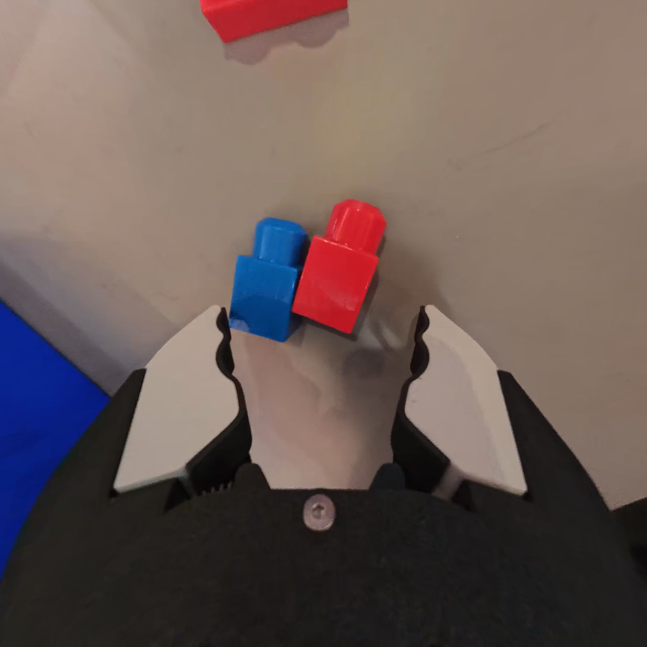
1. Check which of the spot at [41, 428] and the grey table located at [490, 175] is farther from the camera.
the spot at [41, 428]
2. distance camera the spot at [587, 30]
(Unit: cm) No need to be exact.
roughly 11 cm
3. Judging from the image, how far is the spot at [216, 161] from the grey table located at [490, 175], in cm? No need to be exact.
roughly 14 cm
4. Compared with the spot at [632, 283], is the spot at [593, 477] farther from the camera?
yes
